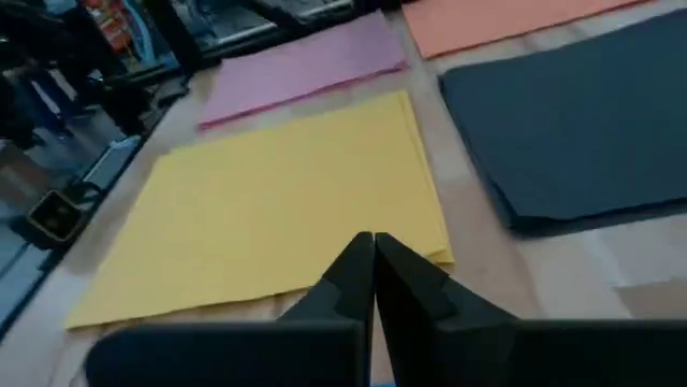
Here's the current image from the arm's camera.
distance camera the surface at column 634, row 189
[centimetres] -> 21.4 centimeters
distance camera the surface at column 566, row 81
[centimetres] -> 31.8 centimeters
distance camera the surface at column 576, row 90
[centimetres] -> 30.2 centimeters
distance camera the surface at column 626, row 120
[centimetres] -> 26.0 centimeters
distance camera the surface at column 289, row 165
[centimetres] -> 34.8 centimeters
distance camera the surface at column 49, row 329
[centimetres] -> 27.0 centimeters
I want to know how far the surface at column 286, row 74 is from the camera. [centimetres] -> 52.9 centimeters
